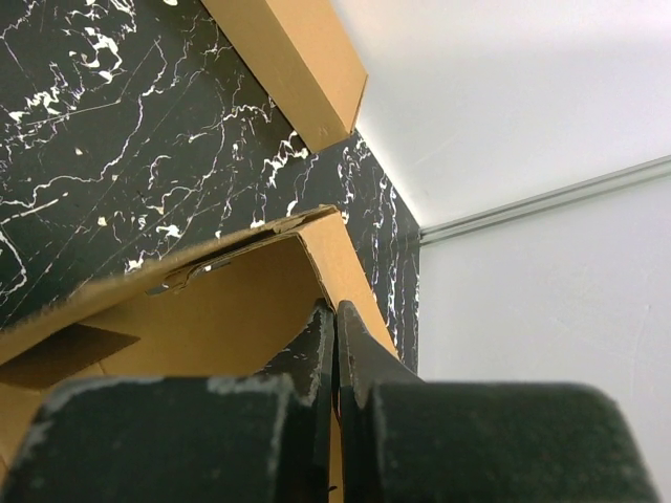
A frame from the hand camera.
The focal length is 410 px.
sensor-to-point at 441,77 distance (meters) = 0.647
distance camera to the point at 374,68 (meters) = 0.650
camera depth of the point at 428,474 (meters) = 0.029
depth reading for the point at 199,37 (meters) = 0.408
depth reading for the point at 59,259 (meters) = 0.244
